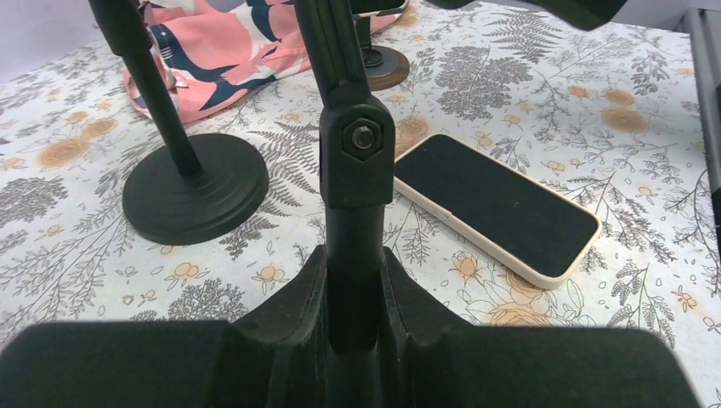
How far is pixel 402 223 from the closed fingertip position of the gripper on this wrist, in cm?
12.7

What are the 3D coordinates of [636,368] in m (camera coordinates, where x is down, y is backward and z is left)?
(0.014, -0.032, -0.024)

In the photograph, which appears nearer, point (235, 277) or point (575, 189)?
point (235, 277)

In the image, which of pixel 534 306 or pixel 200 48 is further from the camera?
pixel 200 48

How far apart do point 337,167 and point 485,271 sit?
0.182 m

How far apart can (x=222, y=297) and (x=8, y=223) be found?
0.195 metres

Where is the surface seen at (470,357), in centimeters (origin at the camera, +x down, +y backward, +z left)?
(1.6, -3.9, -1.2)

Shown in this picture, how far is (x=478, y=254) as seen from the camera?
9.96 inches

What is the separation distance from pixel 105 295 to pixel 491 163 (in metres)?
0.294

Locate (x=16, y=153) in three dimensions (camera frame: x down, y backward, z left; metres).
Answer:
(-0.051, -0.337, 0.322)

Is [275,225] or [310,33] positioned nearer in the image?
[310,33]

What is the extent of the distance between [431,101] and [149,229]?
28.1cm

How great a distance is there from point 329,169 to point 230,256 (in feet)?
0.614

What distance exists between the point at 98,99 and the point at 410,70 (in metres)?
0.345

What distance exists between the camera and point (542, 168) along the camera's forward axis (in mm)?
307

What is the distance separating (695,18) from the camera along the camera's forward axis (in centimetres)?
48.8

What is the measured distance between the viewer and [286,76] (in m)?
0.410

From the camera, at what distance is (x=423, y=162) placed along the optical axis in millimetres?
297

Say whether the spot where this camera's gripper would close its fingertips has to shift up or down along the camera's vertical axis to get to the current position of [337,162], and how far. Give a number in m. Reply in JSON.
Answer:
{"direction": "up", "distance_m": 0.030}

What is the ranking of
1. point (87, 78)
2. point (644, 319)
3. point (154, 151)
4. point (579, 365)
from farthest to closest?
point (87, 78), point (154, 151), point (644, 319), point (579, 365)

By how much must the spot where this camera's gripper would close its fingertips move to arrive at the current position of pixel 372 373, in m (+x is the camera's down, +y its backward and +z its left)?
(0.037, 0.027, -0.006)

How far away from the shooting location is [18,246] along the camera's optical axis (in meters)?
0.267

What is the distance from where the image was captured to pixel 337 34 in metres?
0.088

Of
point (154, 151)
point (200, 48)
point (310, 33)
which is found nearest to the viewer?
point (310, 33)

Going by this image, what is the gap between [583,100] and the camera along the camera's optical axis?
36.9 cm

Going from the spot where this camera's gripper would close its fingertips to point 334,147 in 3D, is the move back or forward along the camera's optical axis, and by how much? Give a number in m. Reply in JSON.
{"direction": "back", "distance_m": 0.057}

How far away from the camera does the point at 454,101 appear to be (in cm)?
37.4
